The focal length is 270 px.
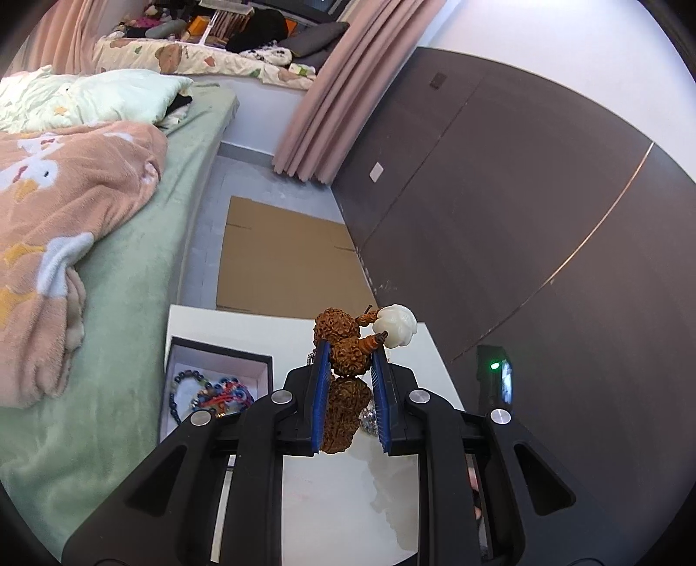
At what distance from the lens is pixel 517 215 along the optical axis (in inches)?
27.48

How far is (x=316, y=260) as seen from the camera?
48.29 inches

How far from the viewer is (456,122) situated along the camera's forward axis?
928 mm

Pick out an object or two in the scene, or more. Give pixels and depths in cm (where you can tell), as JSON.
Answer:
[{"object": "brown bead bracelet", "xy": [343, 348]}, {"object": "green bed", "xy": [130, 283], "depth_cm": 26.9}, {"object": "white table", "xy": [343, 500], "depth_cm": 22.5}, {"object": "black jewelry box", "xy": [213, 383], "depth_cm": 24.9}, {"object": "white bead", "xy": [396, 325], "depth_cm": 11.4}]

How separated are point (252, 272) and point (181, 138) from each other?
22.43 inches

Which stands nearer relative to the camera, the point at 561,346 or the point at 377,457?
the point at 377,457

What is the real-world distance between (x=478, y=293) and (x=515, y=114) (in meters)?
0.673

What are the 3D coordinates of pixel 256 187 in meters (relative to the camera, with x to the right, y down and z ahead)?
(-0.525, -0.522, 1.409)

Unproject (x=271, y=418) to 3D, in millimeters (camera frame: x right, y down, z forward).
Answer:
(-22, 40, 67)

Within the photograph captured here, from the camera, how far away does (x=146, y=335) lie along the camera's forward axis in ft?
0.805

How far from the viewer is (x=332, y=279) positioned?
46.80 inches

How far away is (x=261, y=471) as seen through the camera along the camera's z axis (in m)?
0.047

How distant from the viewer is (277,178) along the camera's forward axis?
159.5 cm

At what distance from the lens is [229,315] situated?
1.061 ft

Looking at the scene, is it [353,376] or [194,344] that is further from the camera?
[194,344]

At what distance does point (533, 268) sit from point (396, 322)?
737 millimetres

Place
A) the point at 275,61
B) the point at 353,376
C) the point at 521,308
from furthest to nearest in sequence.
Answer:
the point at 275,61
the point at 521,308
the point at 353,376

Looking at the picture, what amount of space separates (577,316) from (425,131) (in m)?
1.012
